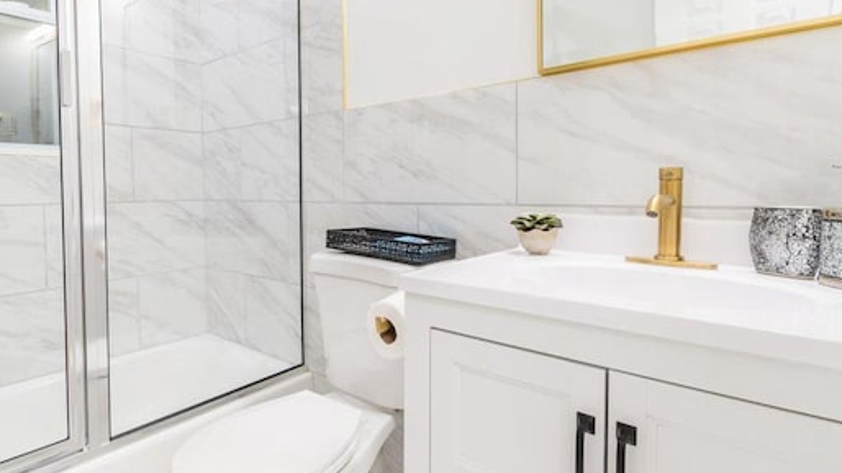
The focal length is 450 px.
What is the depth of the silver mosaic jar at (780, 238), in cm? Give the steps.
Edges: (748, 241), (819, 241)
True size ≈ 11.9 cm
Apparent size = 819 − 748 = 71 px
Depth = focal length × true size ÷ apparent size = 450 × 11.9 ÷ 71 = 75.4 cm
